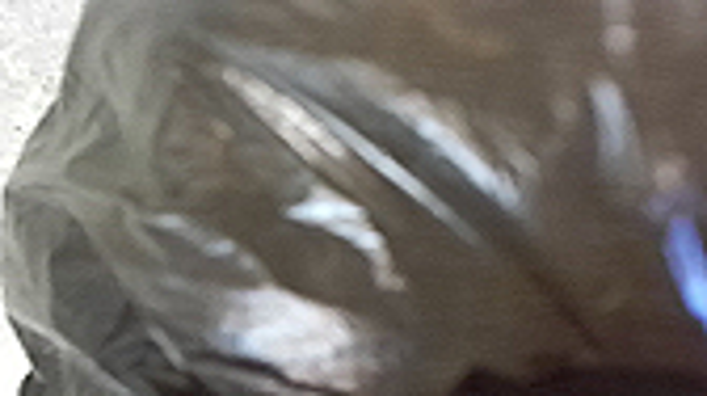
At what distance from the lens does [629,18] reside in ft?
0.308

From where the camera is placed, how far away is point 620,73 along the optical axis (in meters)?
0.105

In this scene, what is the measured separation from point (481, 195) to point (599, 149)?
0.029m

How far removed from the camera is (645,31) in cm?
9.5

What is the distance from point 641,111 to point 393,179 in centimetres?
6.6

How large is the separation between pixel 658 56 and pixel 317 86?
8.9 centimetres

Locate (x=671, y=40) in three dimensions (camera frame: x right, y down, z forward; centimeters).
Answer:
(8.2, -4.1, 9.8)

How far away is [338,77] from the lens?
0.347 feet

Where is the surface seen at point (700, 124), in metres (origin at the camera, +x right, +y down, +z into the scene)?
(0.093, -0.020, 0.102)

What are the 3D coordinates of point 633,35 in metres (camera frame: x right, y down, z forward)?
(0.071, -0.041, 0.096)

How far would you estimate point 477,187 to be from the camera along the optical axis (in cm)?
9.2

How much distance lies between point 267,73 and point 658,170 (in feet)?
0.359

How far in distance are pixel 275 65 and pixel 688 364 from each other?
0.411 ft

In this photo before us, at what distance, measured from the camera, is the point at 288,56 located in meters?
0.109

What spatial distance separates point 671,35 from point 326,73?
0.294ft

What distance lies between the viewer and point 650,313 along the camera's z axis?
0.092m

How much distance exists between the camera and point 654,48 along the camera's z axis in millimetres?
98

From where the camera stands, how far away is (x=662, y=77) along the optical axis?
9.7 centimetres
